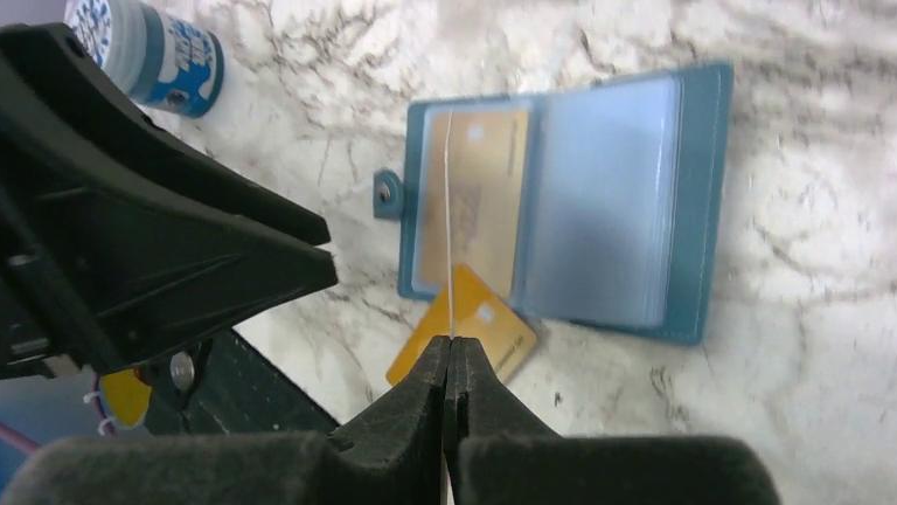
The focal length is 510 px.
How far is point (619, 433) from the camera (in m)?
0.221
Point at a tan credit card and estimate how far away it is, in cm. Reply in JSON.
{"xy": [486, 318], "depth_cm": 24.2}
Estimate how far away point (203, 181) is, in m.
0.197
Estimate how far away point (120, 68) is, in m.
0.309
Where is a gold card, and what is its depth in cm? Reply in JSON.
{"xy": [489, 133], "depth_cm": 23.8}
